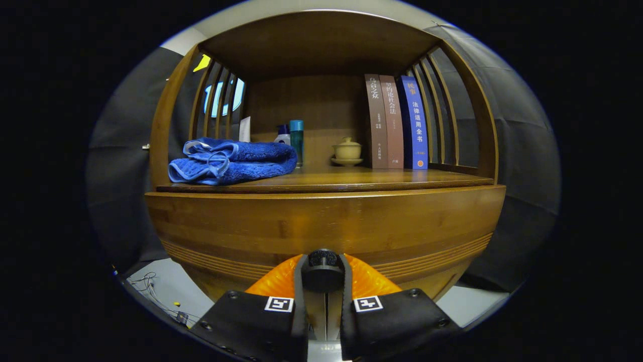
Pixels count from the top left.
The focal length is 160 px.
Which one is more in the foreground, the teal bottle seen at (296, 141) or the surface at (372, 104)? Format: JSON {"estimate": "surface at (372, 104)"}
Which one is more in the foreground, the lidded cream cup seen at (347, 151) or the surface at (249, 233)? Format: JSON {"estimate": "surface at (249, 233)"}
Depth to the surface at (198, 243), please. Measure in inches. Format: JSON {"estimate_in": 5}
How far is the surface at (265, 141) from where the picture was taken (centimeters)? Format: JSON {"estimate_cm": 47}
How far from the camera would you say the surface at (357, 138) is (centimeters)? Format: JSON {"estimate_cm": 47}
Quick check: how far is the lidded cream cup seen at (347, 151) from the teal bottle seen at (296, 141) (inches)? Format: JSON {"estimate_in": 5}
